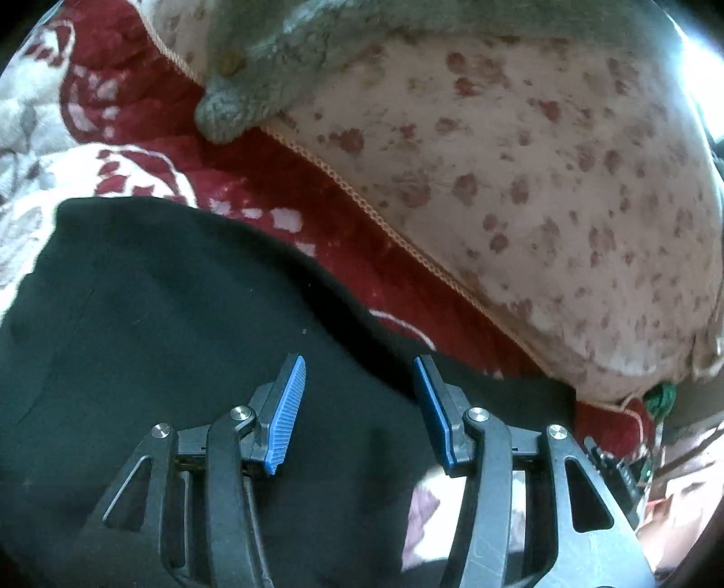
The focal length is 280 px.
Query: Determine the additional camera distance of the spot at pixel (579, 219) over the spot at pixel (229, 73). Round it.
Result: 0.07 m
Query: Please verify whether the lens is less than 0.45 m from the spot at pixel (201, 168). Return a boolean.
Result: true
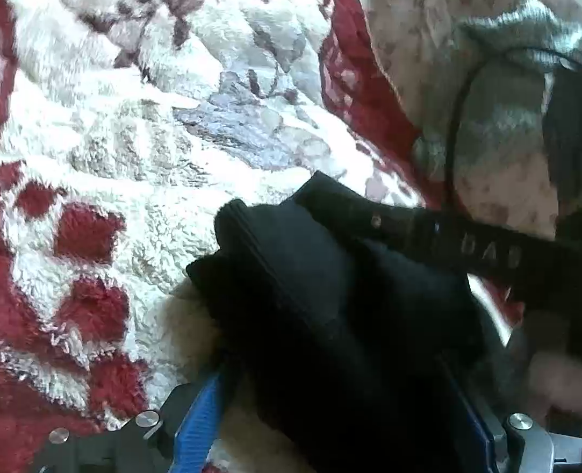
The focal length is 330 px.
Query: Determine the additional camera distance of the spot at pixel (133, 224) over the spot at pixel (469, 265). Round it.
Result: 0.04 m
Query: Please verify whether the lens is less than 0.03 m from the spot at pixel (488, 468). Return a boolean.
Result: false
